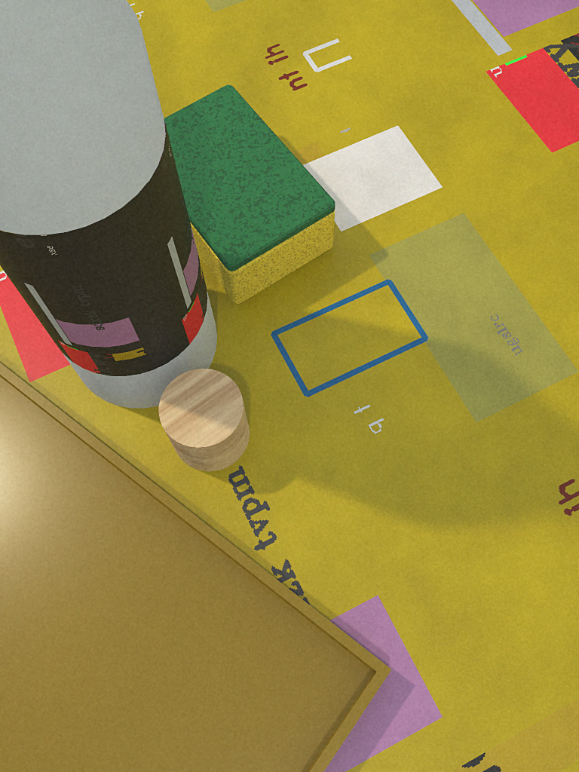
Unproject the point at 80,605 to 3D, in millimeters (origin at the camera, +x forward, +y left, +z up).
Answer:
(332, 94, -99)

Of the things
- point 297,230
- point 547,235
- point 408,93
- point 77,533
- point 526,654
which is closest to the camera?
point 526,654

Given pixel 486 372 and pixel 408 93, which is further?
pixel 408 93

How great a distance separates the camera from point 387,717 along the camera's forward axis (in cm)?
31.3

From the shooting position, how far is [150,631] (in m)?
0.327

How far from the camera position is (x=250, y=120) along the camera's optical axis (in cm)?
39.4

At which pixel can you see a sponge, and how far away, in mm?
(246, 194), 374 mm

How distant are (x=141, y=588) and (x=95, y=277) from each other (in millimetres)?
149

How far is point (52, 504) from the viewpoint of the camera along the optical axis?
0.351m

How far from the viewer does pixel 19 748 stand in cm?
31.0

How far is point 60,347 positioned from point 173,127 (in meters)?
0.142

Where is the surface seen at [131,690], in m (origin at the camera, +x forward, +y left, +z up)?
(0.318, 0.068, -0.131)

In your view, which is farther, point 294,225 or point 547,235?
point 547,235

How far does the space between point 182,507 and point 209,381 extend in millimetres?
59

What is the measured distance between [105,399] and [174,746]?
0.163m

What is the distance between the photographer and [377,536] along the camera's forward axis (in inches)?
13.53

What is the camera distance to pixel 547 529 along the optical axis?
0.343 meters

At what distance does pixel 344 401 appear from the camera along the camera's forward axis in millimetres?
371
